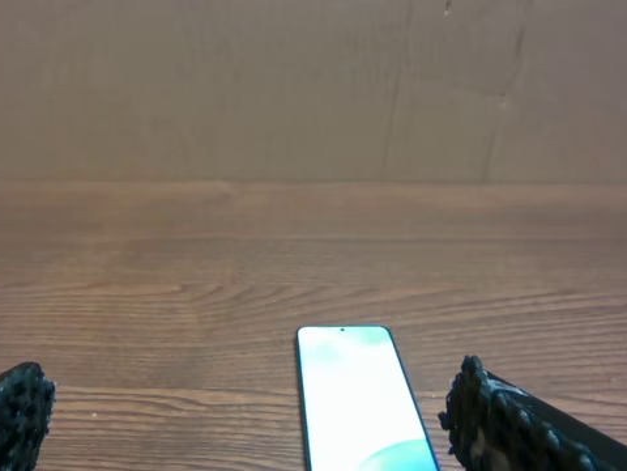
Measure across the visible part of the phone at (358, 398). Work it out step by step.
True size ≈ 7.5 cm
Endpoints: (302, 403), (413, 395)
Size in pixels = √((413 − 302)² + (403 − 395)²) = 111 px
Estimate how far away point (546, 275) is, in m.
0.416
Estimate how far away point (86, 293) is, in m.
0.398
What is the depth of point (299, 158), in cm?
61.1
